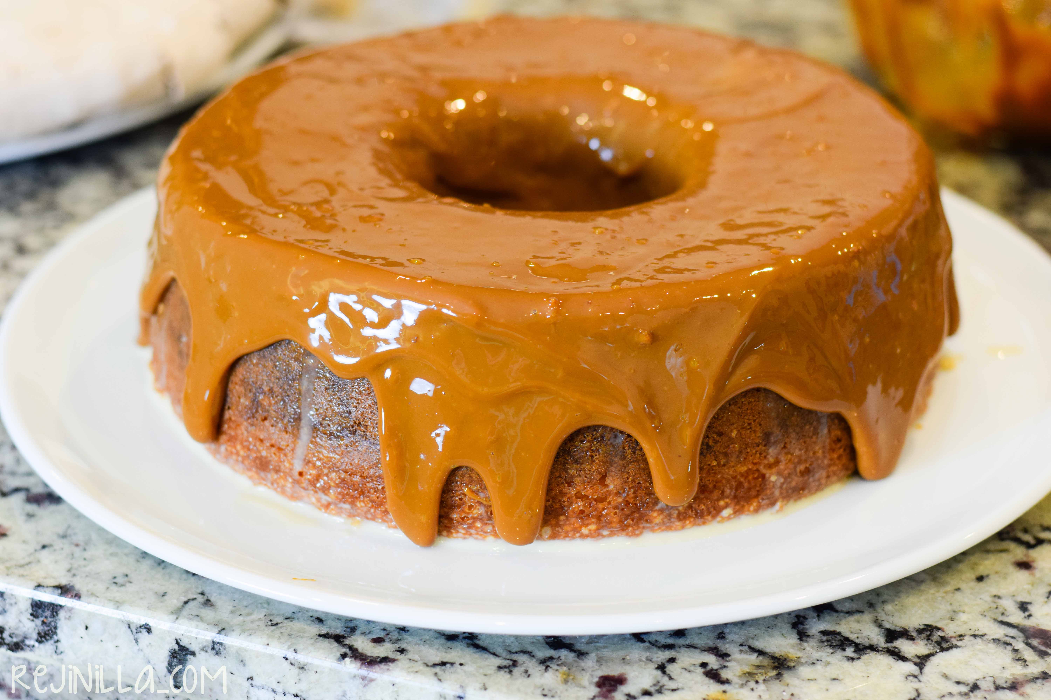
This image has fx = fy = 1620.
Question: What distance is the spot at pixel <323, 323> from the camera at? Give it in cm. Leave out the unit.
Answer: 45.3

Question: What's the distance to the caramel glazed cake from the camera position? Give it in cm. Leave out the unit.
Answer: 44.7

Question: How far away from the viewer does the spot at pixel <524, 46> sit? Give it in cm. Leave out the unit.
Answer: 62.2

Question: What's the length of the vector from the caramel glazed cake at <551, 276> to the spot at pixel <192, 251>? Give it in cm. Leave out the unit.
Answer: 11.1

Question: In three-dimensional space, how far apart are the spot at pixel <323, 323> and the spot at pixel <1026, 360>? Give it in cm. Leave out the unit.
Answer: 24.3

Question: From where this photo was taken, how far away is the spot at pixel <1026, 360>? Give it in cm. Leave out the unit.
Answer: 54.5

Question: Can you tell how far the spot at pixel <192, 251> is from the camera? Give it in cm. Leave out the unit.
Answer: 48.0

